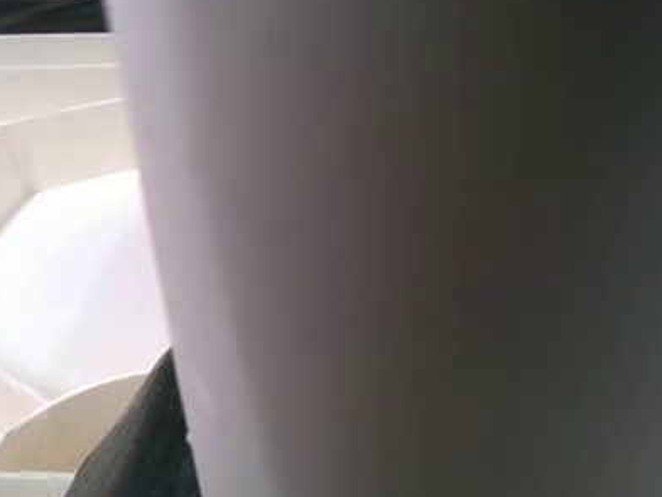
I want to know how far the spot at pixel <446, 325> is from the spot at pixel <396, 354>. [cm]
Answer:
roughly 0.5 centimeters
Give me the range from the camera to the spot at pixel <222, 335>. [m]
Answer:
roughly 0.059 meters
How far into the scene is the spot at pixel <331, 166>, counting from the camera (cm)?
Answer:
roughly 4.9 centimeters
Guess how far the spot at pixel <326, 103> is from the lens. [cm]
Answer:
roughly 4.7 centimeters
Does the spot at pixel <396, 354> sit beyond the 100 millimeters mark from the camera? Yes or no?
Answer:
no
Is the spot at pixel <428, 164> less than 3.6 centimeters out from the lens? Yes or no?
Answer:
no
